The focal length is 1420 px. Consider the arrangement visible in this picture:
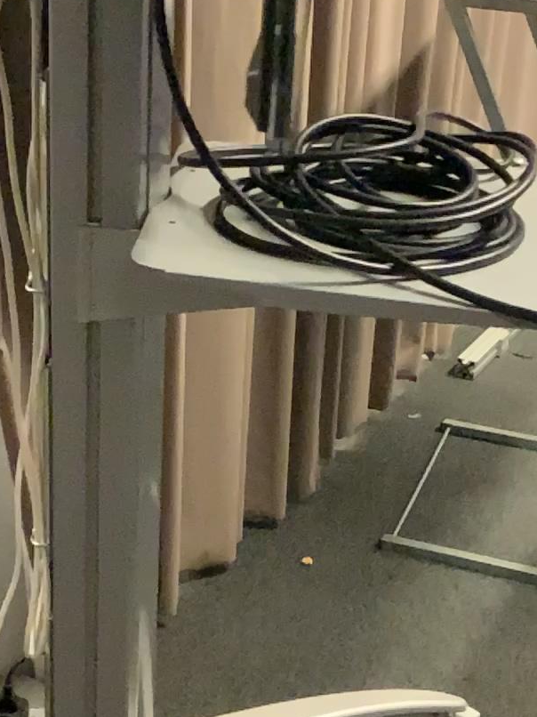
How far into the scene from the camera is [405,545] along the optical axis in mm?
2851

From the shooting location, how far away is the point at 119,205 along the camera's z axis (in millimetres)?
1385

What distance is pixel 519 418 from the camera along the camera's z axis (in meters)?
3.35

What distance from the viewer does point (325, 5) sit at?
262 centimetres

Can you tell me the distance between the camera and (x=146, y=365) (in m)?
1.48

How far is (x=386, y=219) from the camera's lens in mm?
1408

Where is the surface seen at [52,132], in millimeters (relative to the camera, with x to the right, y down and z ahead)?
(-205, -215, 1344)

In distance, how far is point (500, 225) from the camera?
1.38 metres

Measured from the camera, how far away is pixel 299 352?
288 centimetres

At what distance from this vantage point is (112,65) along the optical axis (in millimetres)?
1331
